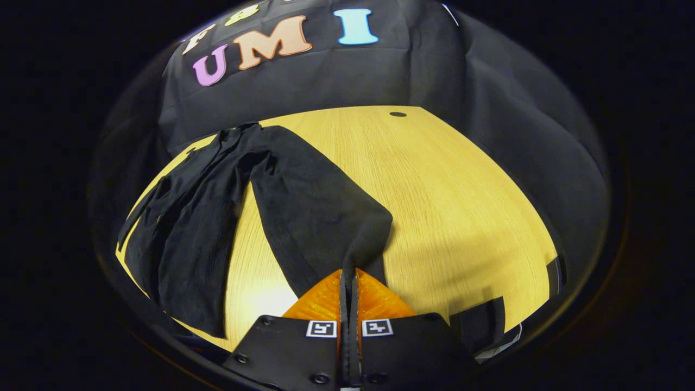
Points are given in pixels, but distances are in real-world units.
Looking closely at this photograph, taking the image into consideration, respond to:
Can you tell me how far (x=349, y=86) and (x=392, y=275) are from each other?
813mm

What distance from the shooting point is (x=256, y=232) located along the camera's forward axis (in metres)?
0.217

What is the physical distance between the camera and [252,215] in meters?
0.240

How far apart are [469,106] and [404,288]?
0.968 m

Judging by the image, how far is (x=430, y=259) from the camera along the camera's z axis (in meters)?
0.168

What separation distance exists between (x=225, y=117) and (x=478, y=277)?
118.0 centimetres

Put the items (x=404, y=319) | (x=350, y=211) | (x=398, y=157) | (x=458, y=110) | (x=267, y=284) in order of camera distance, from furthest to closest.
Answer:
(x=458, y=110), (x=398, y=157), (x=350, y=211), (x=267, y=284), (x=404, y=319)

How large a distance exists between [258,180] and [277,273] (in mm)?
182

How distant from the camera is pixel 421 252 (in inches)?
6.91

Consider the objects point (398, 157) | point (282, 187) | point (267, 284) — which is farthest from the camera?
point (398, 157)

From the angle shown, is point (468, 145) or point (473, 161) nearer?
point (473, 161)

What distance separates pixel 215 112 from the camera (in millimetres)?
648

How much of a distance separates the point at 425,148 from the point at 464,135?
0.682 meters

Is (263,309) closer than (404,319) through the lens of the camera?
No

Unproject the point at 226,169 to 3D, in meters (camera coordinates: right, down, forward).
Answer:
(-0.249, -0.104, 0.312)

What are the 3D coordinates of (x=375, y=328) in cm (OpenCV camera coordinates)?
(1.5, 6.1, 6.5)

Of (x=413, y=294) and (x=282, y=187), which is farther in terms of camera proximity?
(x=282, y=187)

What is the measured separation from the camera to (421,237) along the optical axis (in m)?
0.188

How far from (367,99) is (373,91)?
0.177 feet

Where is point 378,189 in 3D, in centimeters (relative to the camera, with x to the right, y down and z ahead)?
(4.9, -3.7, 24.9)

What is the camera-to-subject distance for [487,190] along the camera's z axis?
228mm

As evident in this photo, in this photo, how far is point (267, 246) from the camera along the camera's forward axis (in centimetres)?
20.0

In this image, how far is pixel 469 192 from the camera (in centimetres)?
22.8
